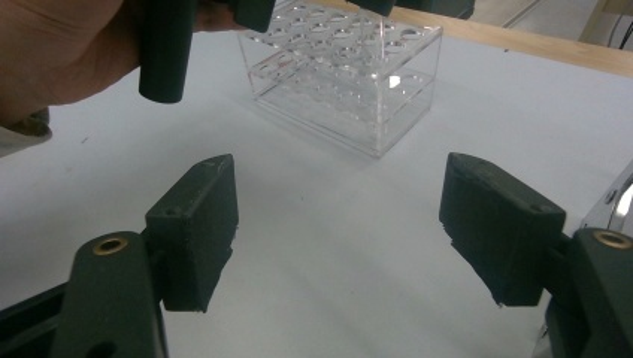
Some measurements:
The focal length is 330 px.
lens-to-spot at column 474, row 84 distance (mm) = 311
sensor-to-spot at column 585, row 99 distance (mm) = 278
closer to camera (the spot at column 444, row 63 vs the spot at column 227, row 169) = spot at column 227, row 169
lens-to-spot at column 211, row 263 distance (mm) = 79
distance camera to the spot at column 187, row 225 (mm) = 69
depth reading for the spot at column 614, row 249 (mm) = 62
